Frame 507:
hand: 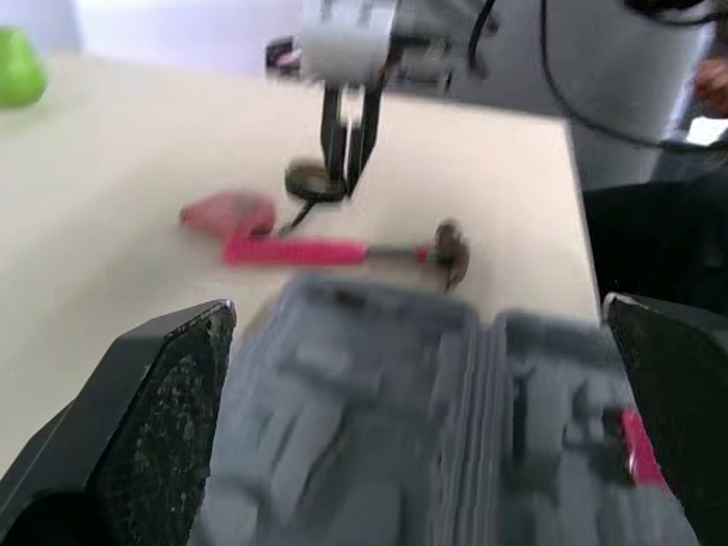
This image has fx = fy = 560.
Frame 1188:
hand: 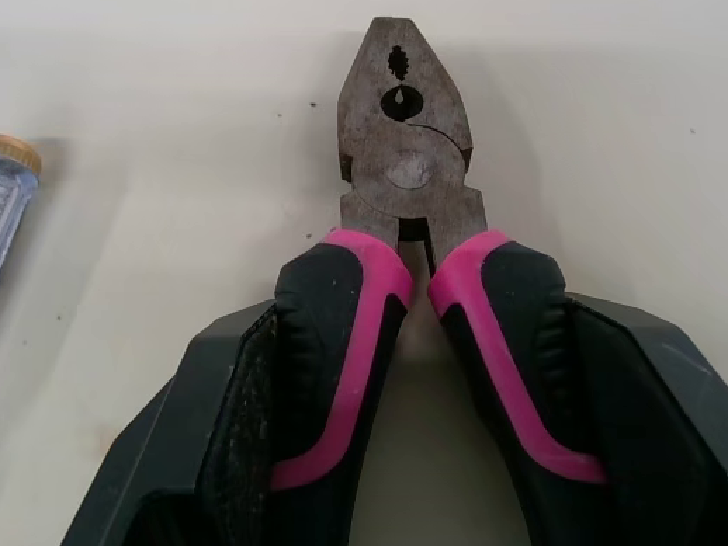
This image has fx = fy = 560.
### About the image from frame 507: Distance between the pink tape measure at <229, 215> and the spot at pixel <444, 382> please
9.0 inches.

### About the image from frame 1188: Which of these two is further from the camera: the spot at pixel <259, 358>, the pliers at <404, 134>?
The pliers at <404, 134>.

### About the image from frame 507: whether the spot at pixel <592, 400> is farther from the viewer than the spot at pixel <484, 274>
No.

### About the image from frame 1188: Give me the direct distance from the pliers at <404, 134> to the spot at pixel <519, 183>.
1.3 inches.

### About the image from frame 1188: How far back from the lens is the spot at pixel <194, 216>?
4.7 inches.

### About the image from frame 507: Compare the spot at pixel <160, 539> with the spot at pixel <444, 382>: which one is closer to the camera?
The spot at pixel <160, 539>.

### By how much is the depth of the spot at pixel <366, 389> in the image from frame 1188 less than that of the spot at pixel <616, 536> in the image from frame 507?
5.2 inches.

